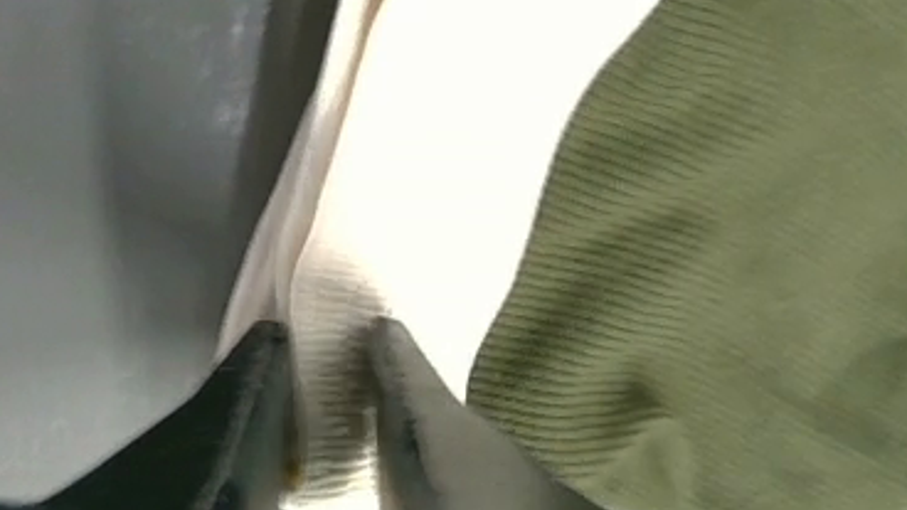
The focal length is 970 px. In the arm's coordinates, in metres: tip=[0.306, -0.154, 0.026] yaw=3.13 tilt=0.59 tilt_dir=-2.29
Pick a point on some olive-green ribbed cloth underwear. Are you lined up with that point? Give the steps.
Olive-green ribbed cloth underwear: pixel (797, 306)
Where the gripper would land: (326, 344)
Error right in the picture: about 0.101 m
Error up in the picture: about -0.017 m, ignoring height (the point only appears above the landing spot because of the viewpoint)
Picture right, in the arm's axes = (cos(yaw), sin(yaw)) = (cos(3.13), sin(3.13)) = (-1.000, 0.012)
Picture up, in the arm's axes = (-sin(yaw), cos(yaw)) = (-0.012, -1.000)
Move = error right * picture right + error up * picture up = 0.101 * (-1.000, 0.012) + (-0.017) * (-0.012, -1.000) = (-0.101, 0.018) m
New position = tip + move = (0.306, -0.154) + (-0.101, 0.018) = (0.205, -0.136) m
Length of the move = sqrt((-0.101)^2 + 0.018^2) = 0.103 m
Lined up (within 0.02 m)? 0.103 >= 0.02, so no
